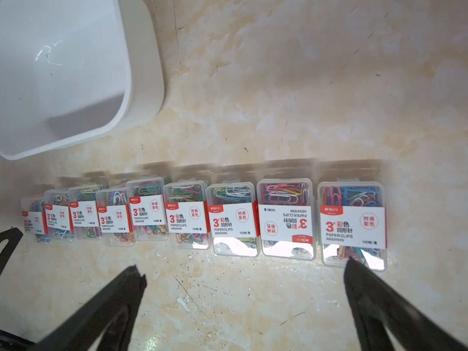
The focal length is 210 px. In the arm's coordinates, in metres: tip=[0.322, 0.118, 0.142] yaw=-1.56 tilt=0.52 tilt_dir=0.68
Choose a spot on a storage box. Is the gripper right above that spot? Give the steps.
Storage box: at (145, 98)
Where the gripper would land: (283, 210)
Error right in the picture ≈ -0.139 m
Error up in the picture ≈ 0.099 m
Picture right, in the arm's axes = (cos(yaw), sin(yaw)) = (cos(-1.56), sin(-1.56)) = (0.011, -1.000)
Picture up, in the arm's axes = (-sin(yaw), cos(yaw)) = (1.000, 0.011)
Move = error right * picture right + error up * picture up = -0.139 * (0.011, -1.000) + 0.099 * (1.000, 0.011) = (0.097, 0.140) m
New position = tip + move = (0.322, 0.118) + (0.097, 0.140) = (0.419, 0.258) m
Distance to move = sqrt(0.097^2 + 0.140^2) = 0.170 m
Lined up (within 0.02 m)? 0.170 >= 0.02, so no
